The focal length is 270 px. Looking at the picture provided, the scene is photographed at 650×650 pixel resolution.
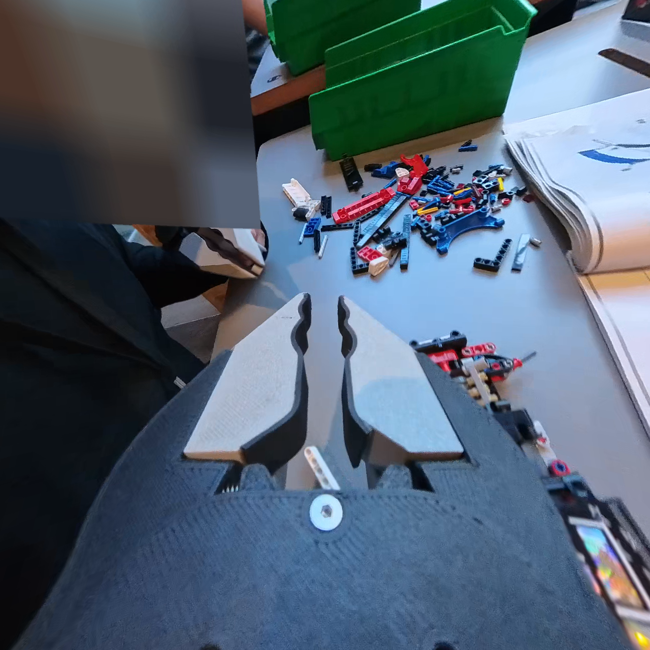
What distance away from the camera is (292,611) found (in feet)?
0.128

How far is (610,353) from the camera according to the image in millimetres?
198

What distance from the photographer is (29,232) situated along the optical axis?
0.740ft

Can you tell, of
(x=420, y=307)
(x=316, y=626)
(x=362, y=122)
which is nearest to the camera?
(x=316, y=626)

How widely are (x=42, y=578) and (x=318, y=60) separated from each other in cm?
80.2

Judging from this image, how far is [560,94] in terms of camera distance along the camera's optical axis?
38.4cm

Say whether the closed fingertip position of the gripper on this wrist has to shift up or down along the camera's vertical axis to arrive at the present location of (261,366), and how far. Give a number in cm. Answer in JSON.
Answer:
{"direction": "down", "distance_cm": 2.8}

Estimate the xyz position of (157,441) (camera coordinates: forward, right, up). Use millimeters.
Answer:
(66, -40, -28)

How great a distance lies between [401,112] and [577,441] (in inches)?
17.95

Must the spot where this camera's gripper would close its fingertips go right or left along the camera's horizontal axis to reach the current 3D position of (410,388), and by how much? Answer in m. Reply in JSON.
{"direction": "right", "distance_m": 0.026}

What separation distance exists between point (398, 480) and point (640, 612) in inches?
4.78

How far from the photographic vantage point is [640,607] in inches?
3.76

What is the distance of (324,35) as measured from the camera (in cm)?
51.5

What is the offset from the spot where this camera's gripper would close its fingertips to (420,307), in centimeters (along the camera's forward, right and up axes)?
(11.6, 9.4, 0.3)

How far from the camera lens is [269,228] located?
43.0 centimetres

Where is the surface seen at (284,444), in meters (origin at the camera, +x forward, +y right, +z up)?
(0.070, -0.010, -0.031)

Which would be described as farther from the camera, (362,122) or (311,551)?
(362,122)

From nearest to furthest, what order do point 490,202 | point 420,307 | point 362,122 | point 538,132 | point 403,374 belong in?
1. point 403,374
2. point 420,307
3. point 490,202
4. point 538,132
5. point 362,122

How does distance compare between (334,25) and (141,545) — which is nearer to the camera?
(141,545)

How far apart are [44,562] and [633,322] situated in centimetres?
44.2

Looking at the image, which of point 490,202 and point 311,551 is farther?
point 490,202

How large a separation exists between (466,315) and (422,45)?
0.534m

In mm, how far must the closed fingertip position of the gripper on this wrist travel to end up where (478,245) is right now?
223

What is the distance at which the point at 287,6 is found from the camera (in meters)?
0.471

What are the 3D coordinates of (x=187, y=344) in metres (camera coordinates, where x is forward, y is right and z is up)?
(1.407, -0.710, -0.100)

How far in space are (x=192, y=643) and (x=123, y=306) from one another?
13.11 inches

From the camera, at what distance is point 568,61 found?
0.421 metres
